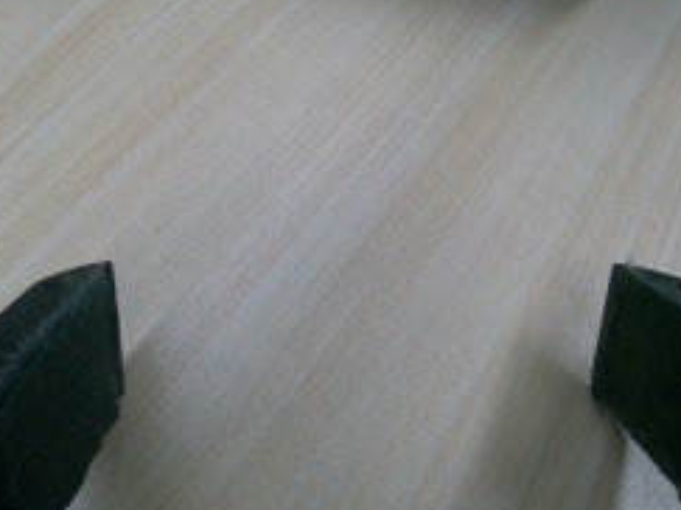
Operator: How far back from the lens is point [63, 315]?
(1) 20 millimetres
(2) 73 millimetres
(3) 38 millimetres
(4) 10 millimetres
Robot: (2)
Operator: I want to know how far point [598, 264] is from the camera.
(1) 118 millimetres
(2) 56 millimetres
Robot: (1)
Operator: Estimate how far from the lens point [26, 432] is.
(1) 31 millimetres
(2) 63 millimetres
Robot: (2)
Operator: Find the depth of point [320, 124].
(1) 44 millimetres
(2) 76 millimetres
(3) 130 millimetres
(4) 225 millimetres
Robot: (3)
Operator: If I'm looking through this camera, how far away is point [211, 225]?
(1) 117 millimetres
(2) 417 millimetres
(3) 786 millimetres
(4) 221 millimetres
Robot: (1)
